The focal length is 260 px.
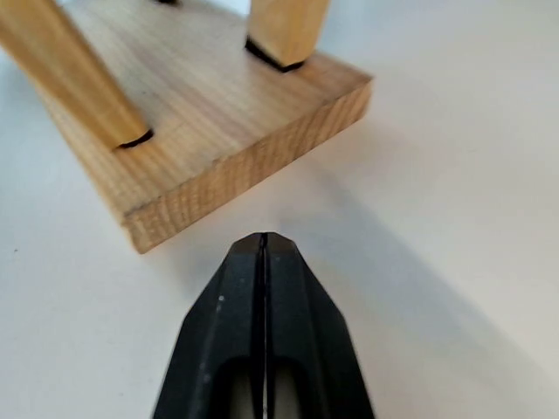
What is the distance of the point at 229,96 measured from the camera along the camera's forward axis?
136 mm

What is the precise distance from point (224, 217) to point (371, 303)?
7.2 centimetres

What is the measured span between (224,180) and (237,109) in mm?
39

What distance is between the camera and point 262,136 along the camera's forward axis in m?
0.118

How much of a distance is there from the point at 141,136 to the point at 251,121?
4.9 centimetres

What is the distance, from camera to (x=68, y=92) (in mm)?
92

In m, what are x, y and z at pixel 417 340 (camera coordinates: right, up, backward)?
(0.051, -0.041, -0.094)

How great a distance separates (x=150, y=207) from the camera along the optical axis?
0.102m

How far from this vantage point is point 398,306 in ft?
0.327

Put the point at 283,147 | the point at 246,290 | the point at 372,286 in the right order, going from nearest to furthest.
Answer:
the point at 246,290
the point at 372,286
the point at 283,147

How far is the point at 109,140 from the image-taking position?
0.110 metres

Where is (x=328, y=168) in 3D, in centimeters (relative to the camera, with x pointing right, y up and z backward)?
(3.0, 3.0, -13.8)

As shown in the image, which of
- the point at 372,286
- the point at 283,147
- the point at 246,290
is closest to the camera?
the point at 246,290

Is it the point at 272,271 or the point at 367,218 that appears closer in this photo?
the point at 272,271

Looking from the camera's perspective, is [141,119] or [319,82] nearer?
[141,119]

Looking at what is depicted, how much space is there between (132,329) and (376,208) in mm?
113

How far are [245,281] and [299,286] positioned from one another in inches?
0.54

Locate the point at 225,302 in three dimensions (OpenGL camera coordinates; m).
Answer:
(-0.011, -0.019, -0.063)

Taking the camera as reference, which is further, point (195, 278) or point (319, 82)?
point (319, 82)

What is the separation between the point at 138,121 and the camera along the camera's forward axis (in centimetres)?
11.1

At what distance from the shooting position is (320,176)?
5.31 inches

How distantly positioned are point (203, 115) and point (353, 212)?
0.084m

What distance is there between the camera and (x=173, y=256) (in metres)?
0.112
